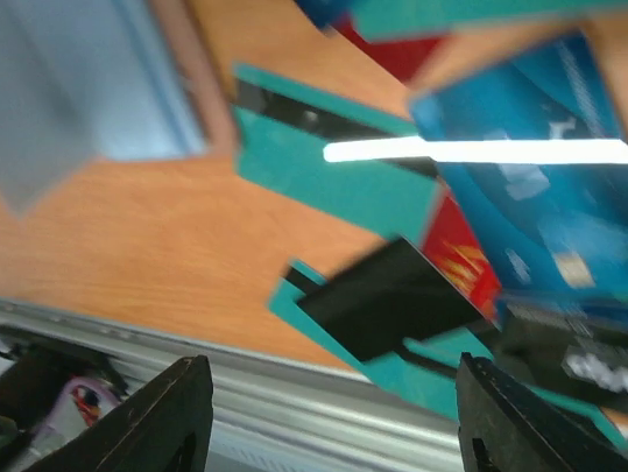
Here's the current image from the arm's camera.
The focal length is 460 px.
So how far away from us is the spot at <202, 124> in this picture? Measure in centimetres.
It's roughly 18.8 centimetres from the lens.
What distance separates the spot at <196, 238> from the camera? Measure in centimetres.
I'd say 25.0 centimetres.
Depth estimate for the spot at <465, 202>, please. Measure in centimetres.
Maybe 15.7 centimetres.
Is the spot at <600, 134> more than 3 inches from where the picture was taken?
Yes.
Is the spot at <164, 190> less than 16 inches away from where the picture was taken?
Yes.
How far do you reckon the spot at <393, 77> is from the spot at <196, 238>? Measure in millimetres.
Approximately 149 millimetres.
